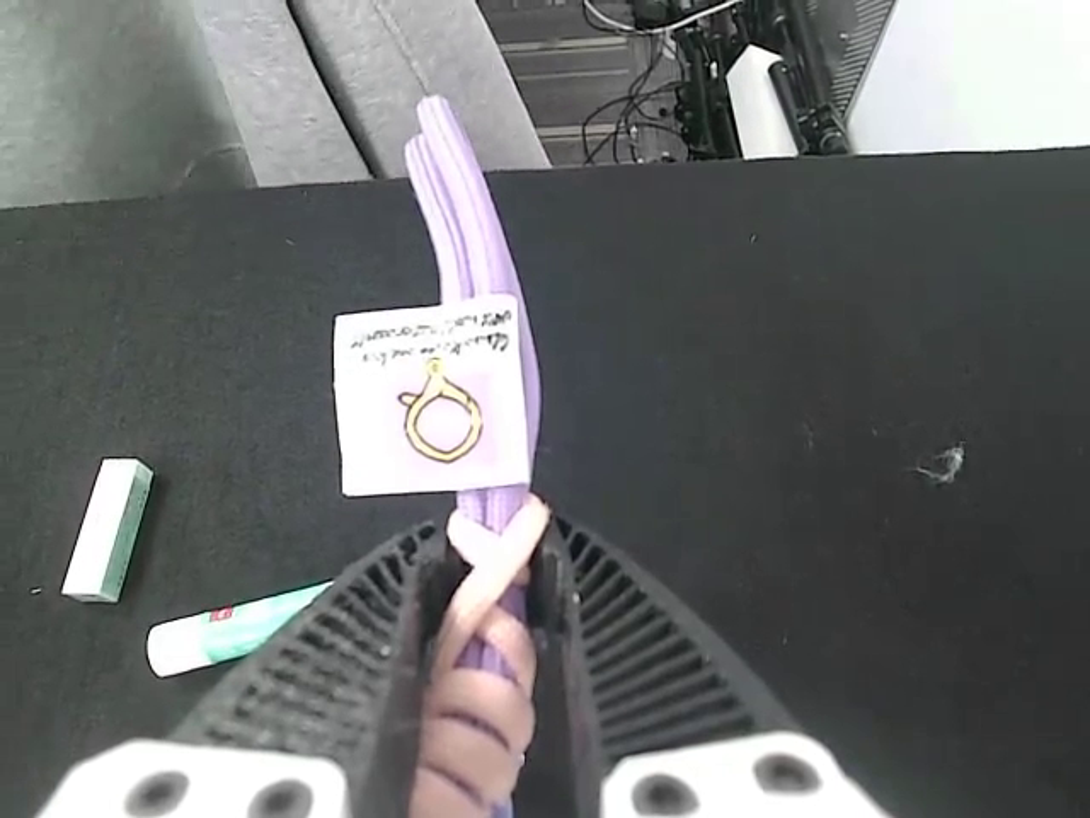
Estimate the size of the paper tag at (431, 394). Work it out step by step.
Actual size: about 3.3 cm
Opposite edges: (337, 401), (522, 389)
Apparent size = sqrt((522 - 337)^2 + (401 - 389)^2) = 185 px
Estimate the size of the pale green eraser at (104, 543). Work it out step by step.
Actual size: about 6.3 cm
Opposite edges: (88, 601), (129, 458)
Apparent size = sqrt((129 - 88)^2 + (601 - 458)^2) = 149 px
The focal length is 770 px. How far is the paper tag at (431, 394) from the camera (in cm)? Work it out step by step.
Distance = focal length * actual size / apparent size = 770 * 3.3 / 185 = 13.7 cm
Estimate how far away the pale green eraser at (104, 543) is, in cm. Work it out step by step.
Distance = focal length * actual size / apparent size = 770 * 6.3 / 149 = 32.6 cm
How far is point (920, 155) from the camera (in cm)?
39.8
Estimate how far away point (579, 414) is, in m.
0.36
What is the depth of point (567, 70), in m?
1.37
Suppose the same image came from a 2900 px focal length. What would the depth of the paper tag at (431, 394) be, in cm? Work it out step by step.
Distance = focal length * actual size / apparent size = 2900 * 3.3 / 185 = 51.7 cm
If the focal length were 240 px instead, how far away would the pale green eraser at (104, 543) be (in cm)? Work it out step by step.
Distance = focal length * actual size / apparent size = 240 * 6.3 / 149 = 10.1 cm
